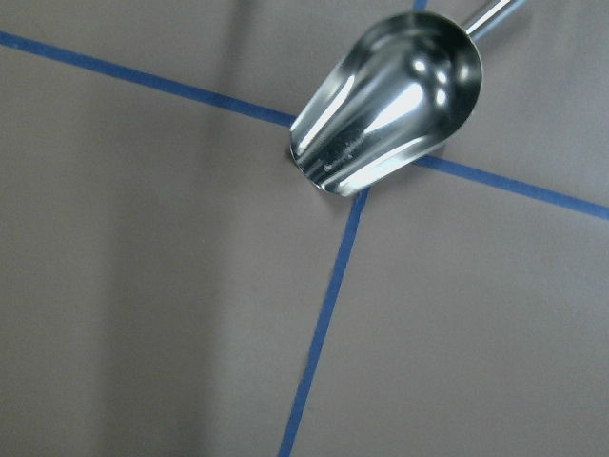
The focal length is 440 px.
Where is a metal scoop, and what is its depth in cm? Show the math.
Position in the image: (390, 100)
Edges: (358, 40), (460, 128)
Size in pixels = sqrt((460 - 358)^2 + (128 - 40)^2) = 135 px
Physical size ≈ 9.6 cm
Distance from the camera = focal length * physical size / size in pixels = 440 * 9.6 / 135 = 31.3 cm
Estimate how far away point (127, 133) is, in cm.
34.3
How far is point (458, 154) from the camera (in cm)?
35.5
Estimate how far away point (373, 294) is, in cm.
36.4
